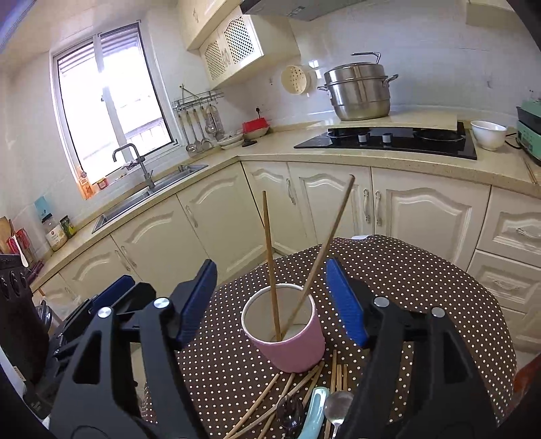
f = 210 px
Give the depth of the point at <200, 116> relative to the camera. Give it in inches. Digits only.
60.7
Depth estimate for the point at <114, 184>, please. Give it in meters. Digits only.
1.227
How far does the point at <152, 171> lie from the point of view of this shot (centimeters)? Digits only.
134.8
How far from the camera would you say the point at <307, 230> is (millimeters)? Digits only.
1084
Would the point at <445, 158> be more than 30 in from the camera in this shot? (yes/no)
no
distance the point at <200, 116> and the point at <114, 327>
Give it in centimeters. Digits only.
177.7
